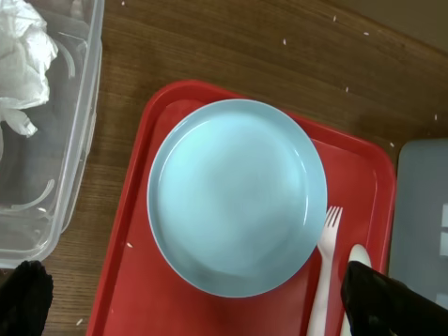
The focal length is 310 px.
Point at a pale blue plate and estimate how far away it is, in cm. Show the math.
Position in the image: (239, 193)
Edge pixels: (237, 99), (237, 297)
Apparent size = 297 - 99 = 198 px
True size ≈ 18.6 cm
Distance from the camera = focal length × true size / apparent size = 310 × 18.6 / 198 = 29.1 cm
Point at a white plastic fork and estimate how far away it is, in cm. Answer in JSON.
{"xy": [326, 244], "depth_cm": 32.7}
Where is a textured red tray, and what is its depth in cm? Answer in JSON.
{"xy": [149, 305], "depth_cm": 27.6}
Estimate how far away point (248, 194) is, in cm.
30.7
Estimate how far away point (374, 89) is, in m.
0.368
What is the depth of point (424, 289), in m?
0.324
